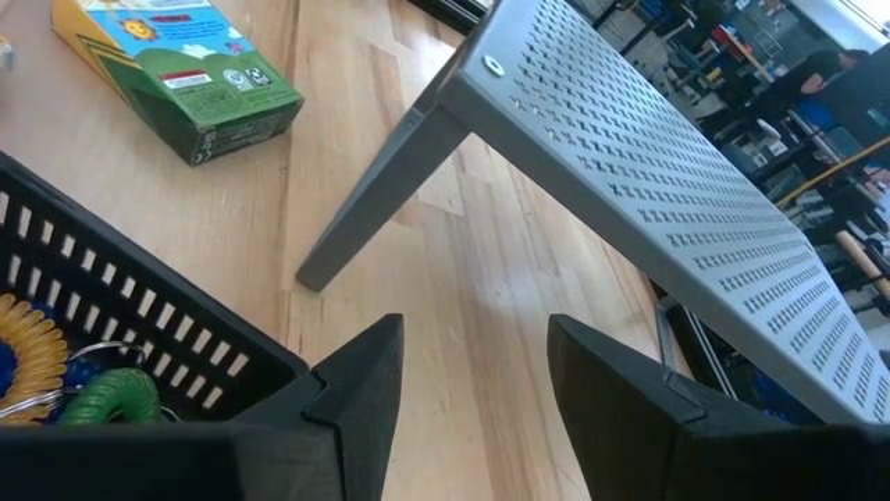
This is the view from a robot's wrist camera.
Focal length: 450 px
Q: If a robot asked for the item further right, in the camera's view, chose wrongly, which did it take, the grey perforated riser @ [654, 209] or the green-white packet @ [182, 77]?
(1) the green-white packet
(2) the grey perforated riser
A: 1
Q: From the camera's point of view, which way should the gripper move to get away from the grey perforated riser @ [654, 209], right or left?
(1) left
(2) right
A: 1
